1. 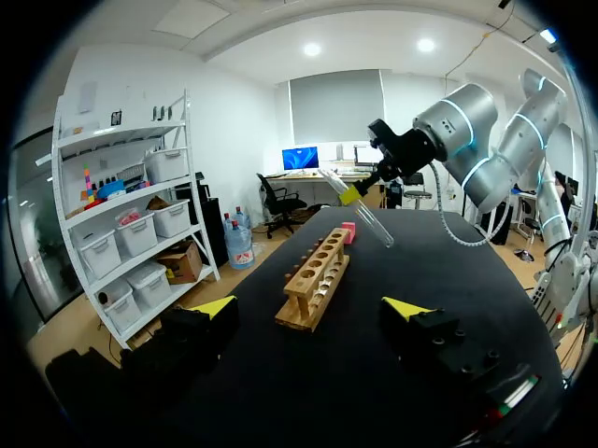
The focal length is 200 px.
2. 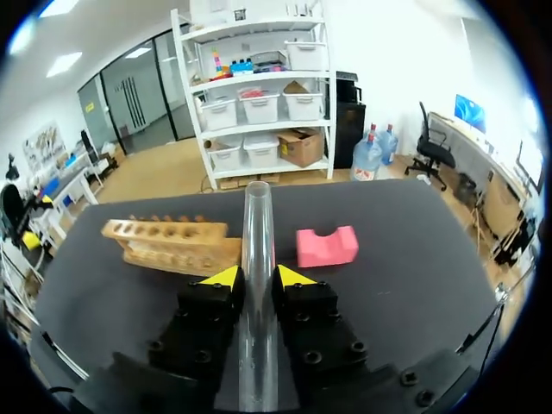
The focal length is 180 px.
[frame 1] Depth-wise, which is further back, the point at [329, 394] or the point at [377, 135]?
point at [377, 135]
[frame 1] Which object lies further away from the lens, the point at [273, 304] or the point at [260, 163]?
point at [260, 163]
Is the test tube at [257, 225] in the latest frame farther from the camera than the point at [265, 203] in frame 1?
nope
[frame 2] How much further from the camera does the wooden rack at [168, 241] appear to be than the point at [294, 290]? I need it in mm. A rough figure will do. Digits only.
122
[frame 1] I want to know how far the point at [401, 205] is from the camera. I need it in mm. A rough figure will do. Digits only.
2610
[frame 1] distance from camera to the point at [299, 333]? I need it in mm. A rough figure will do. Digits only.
278
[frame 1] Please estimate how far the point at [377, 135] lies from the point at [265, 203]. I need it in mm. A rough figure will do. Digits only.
2515
